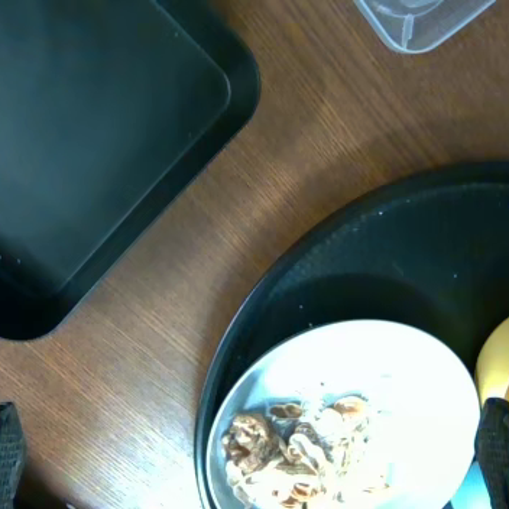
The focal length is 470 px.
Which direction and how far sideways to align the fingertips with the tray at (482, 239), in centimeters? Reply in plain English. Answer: Maybe 14.8 centimeters to the right.
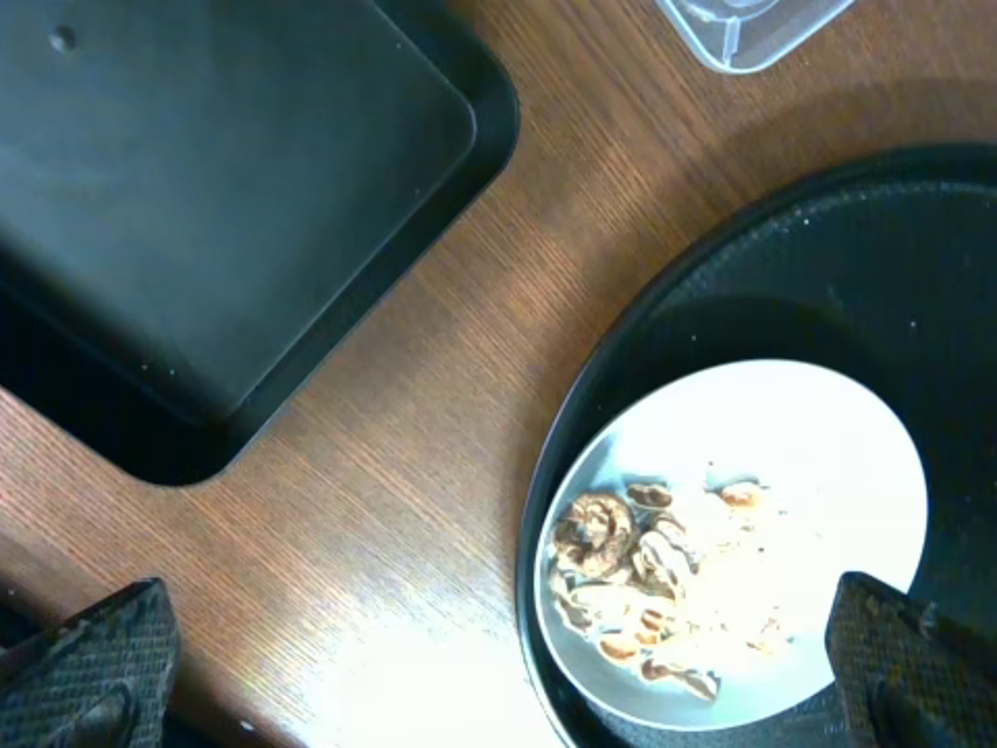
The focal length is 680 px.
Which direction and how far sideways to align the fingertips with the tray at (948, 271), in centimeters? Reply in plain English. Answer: Maybe 19.7 centimeters to the right.
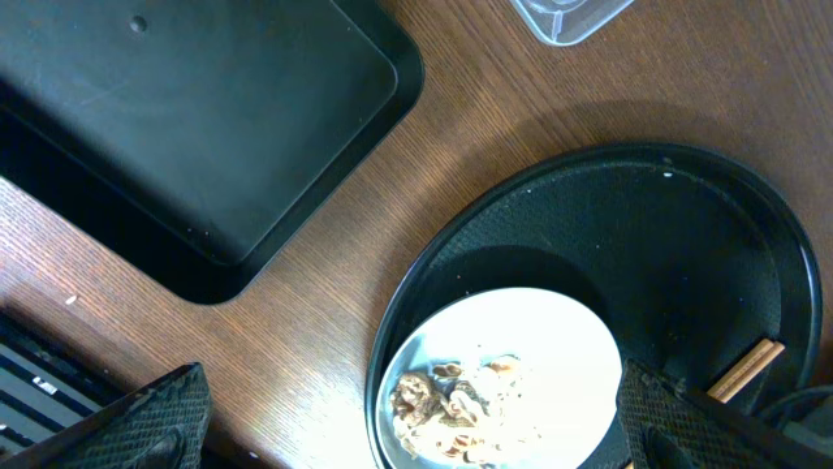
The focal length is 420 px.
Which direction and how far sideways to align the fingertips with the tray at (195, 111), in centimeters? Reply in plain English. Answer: Maybe 12.8 centimeters to the left.
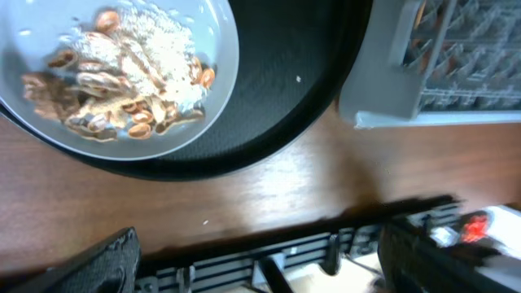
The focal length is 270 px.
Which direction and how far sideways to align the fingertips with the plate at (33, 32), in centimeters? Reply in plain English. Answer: Maybe 17.0 centimeters to the left.
